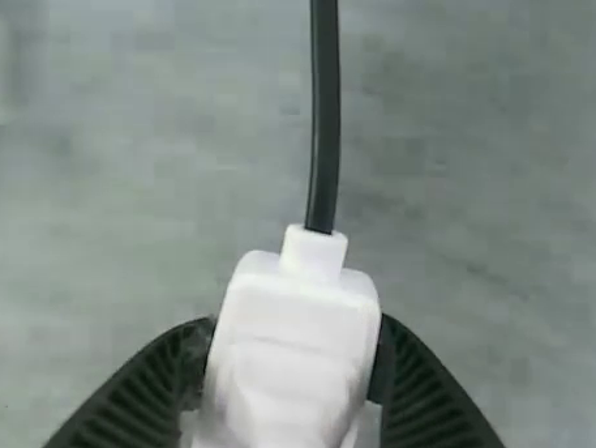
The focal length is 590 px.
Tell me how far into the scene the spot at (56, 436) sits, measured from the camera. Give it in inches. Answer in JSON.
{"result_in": 3.5}
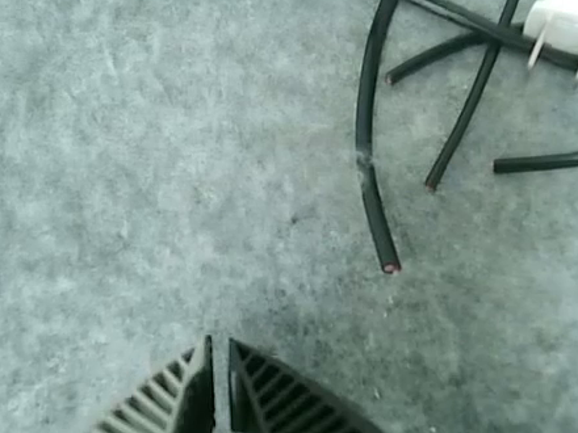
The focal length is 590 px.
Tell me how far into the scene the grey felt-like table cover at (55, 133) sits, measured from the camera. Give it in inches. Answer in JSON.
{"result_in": 6.8}
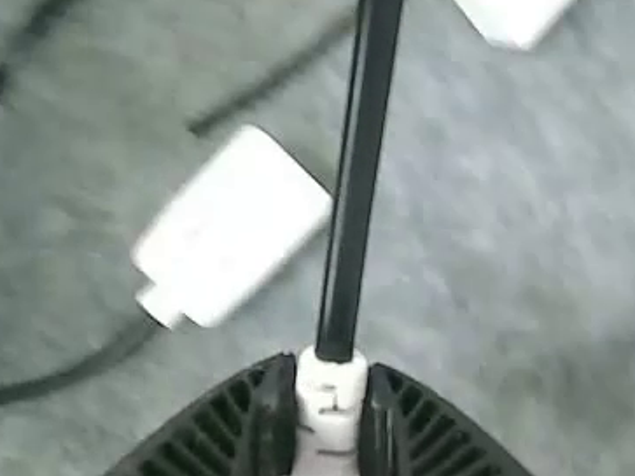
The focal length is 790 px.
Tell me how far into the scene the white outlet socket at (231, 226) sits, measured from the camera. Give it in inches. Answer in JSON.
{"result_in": 8.9}
